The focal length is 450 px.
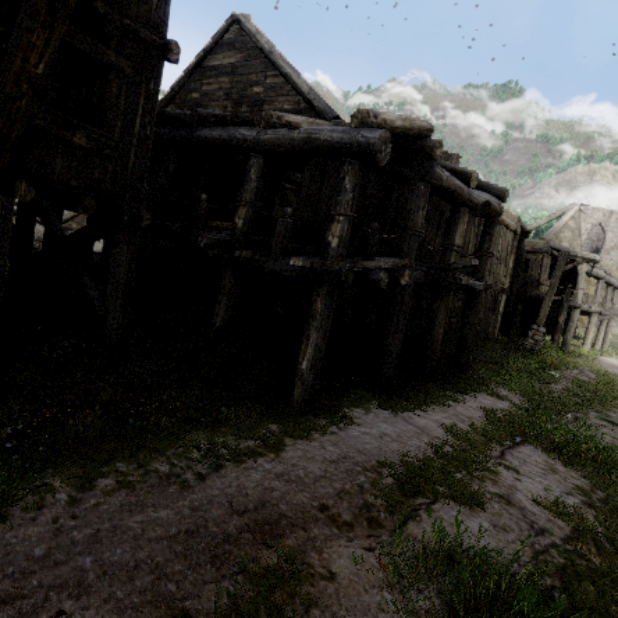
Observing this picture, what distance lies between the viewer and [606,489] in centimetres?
696

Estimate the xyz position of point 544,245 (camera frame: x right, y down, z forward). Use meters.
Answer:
(14.08, -3.85, 26.89)

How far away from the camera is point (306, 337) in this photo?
7.68m

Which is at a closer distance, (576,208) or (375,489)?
(375,489)

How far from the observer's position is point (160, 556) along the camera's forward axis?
3.85 meters

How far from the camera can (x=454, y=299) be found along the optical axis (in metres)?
17.3

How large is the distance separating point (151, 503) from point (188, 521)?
17.2 inches

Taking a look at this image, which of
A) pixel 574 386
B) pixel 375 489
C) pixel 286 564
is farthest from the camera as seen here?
pixel 574 386

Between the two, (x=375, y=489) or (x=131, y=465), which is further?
(x=375, y=489)

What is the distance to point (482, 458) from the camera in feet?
23.5

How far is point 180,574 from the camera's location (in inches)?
147

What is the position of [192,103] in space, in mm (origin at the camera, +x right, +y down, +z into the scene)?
(-3794, -6692, 14241)

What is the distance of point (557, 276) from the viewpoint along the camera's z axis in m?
20.2

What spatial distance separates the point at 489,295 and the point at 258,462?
17121 millimetres

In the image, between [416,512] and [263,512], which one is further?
[416,512]

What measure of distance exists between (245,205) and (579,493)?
7.48 m

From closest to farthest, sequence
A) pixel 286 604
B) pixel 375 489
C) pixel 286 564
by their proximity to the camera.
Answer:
pixel 286 604 < pixel 286 564 < pixel 375 489

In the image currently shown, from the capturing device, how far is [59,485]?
14.7ft

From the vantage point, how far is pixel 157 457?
531 centimetres

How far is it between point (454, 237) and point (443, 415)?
15.1ft

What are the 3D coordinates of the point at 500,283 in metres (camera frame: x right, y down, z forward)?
(8.95, -1.26, 21.07)

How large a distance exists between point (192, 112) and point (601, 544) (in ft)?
35.7

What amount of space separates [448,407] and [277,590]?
20.2 ft
